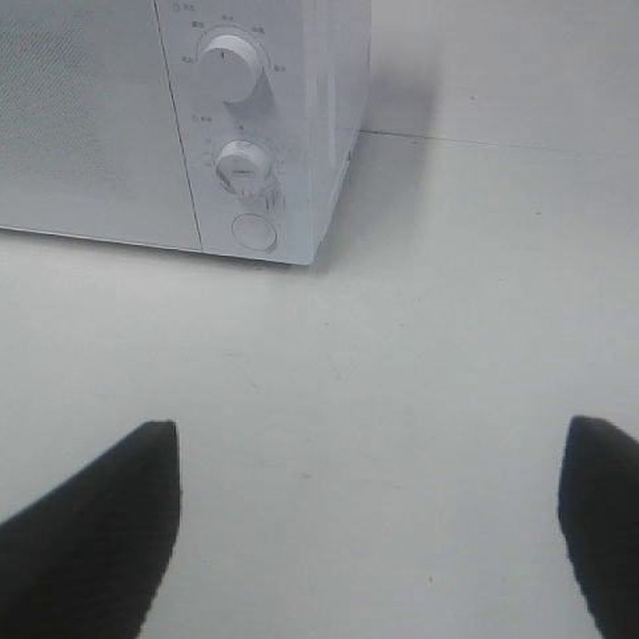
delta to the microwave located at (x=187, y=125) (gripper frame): Left by 0.12 meters / up by 0.02 meters / forward by 0.38 meters.
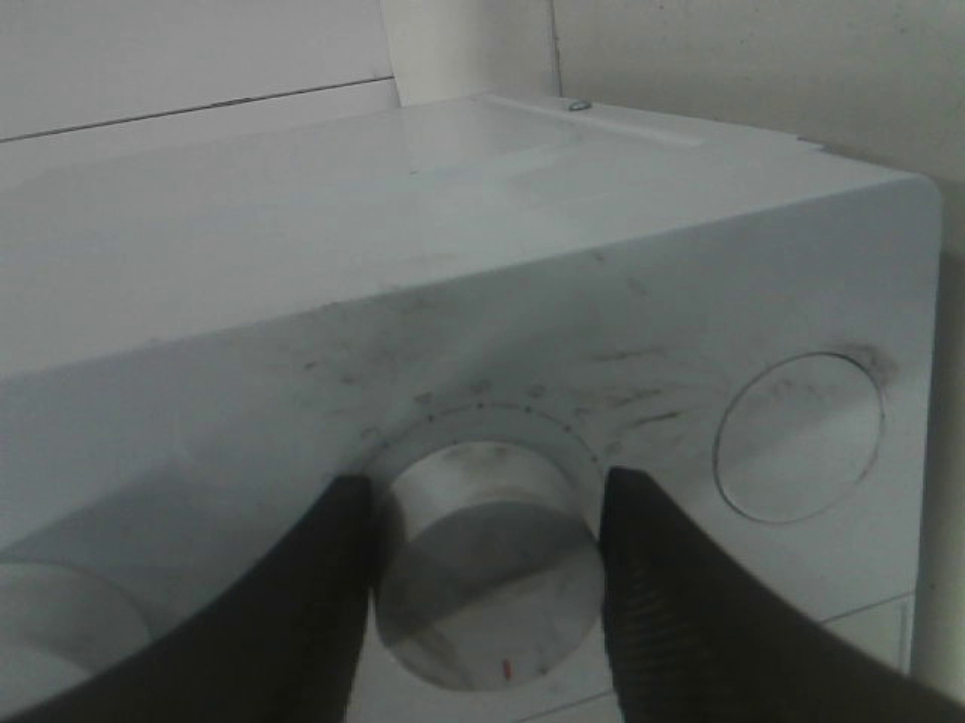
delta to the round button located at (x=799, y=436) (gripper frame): Right by 0.06 meters / up by 0.00 meters / forward by 0.02 meters.
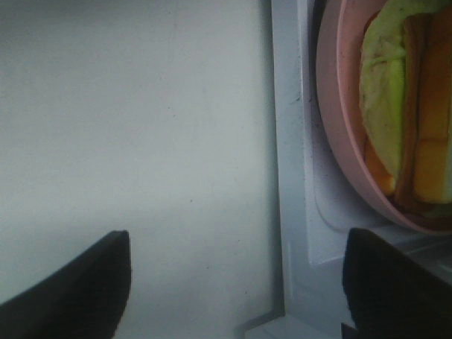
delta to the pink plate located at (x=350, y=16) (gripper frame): Right by 0.07 meters / up by 0.07 meters / forward by 0.15 meters.
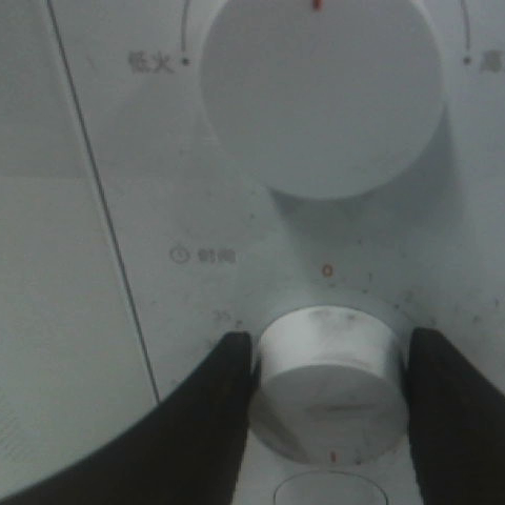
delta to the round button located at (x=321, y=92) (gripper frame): Left by 0.00 meters / up by 0.06 meters / back by 0.02 meters.
